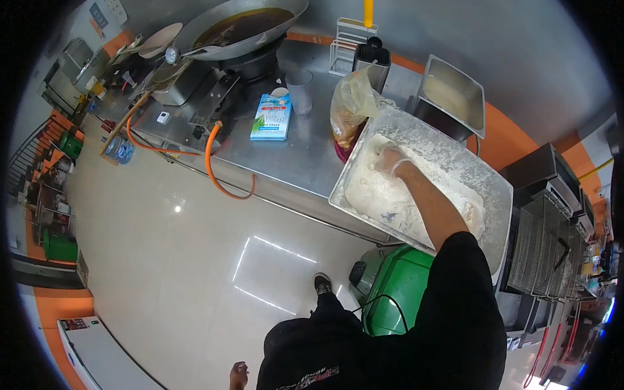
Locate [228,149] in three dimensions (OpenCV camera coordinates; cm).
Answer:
(-29.4, -16.1, 66.3)

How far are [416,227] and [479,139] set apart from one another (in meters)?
0.697

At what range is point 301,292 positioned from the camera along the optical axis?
1236 mm

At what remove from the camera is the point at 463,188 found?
0.553m

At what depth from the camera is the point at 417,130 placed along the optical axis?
50.0 centimetres

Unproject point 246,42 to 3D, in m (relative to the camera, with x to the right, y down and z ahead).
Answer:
(-0.188, -0.436, 0.438)

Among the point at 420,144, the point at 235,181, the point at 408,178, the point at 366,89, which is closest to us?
the point at 366,89

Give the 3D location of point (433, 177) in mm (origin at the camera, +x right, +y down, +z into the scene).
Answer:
(389, -58, 571)

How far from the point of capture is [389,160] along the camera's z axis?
49.2cm

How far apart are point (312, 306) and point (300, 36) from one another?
62.63 inches

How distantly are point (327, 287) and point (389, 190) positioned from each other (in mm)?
908

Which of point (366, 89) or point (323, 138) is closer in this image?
point (366, 89)

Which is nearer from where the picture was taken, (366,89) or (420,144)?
(366,89)

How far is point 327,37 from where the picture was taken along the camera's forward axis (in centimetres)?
83.0

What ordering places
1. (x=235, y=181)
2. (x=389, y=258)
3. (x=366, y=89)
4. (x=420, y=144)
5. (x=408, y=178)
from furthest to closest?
1. (x=235, y=181)
2. (x=389, y=258)
3. (x=420, y=144)
4. (x=408, y=178)
5. (x=366, y=89)

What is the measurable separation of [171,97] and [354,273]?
54.63 inches

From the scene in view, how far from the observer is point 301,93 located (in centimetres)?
57.9

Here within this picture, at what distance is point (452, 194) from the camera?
0.549 metres

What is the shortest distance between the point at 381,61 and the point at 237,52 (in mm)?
431

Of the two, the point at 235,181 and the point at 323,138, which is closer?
the point at 323,138

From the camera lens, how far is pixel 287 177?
1.994 feet

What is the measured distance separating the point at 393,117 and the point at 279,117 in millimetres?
351

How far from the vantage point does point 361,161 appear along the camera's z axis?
0.580 meters
